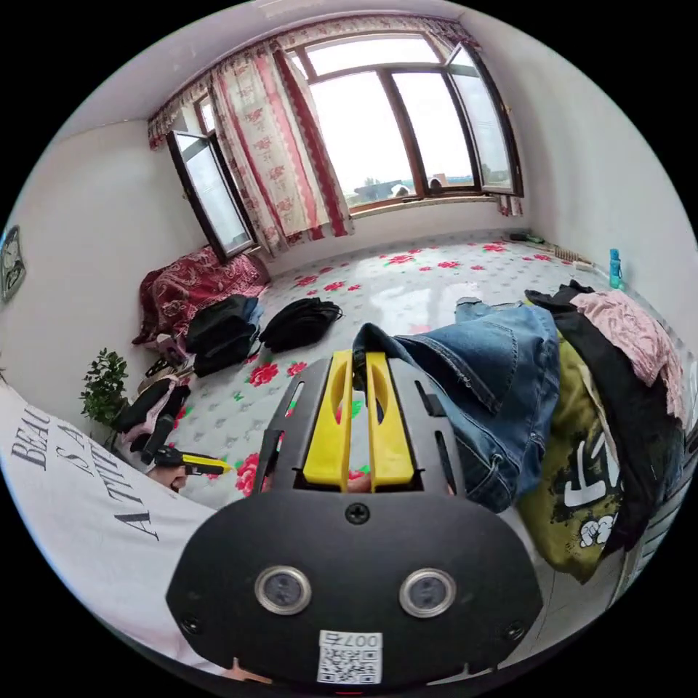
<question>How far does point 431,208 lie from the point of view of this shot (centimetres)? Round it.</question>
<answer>About 135 centimetres.</answer>
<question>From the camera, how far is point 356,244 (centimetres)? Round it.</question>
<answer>163 centimetres.</answer>
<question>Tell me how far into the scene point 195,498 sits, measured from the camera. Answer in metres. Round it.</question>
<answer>Close to 0.40 metres.</answer>
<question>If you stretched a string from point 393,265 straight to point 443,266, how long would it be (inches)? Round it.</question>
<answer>It comes to 13 inches.</answer>
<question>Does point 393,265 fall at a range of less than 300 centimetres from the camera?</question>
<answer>Yes</answer>
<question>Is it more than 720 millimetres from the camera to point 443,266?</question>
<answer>Yes</answer>
